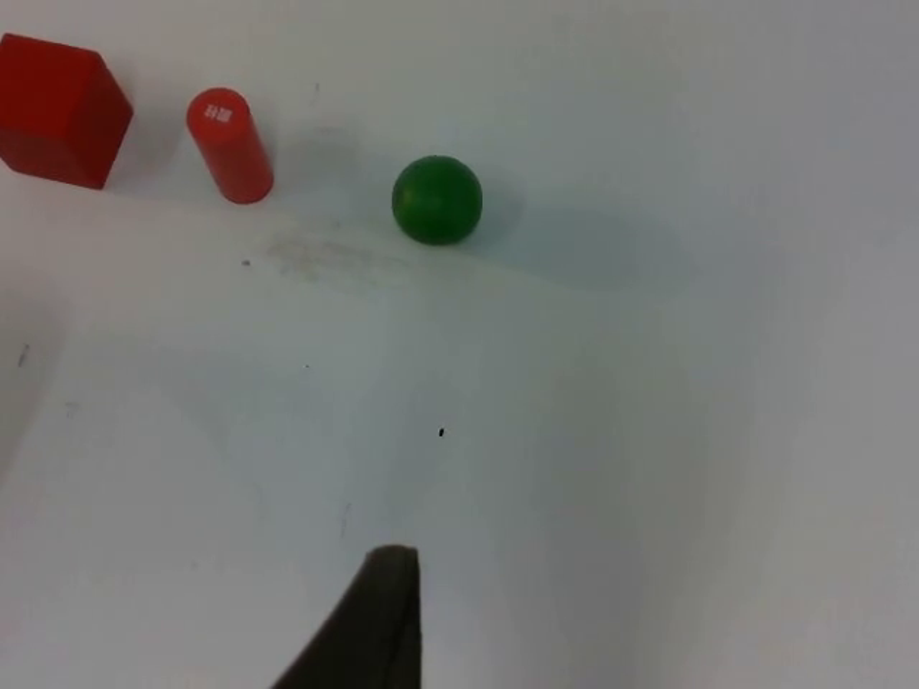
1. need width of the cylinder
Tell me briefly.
Width-wise, the cylinder comes in at 2.7 centimetres.
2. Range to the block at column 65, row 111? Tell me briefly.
The estimated depth of the block at column 65, row 111 from the camera is 40.8 centimetres.
